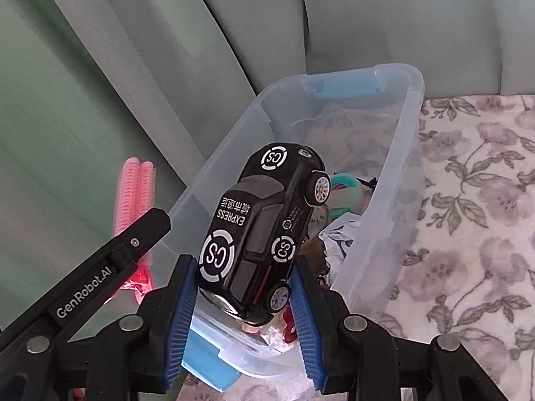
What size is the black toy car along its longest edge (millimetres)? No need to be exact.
70

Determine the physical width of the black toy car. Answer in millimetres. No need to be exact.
35

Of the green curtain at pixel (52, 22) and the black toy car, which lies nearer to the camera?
black toy car

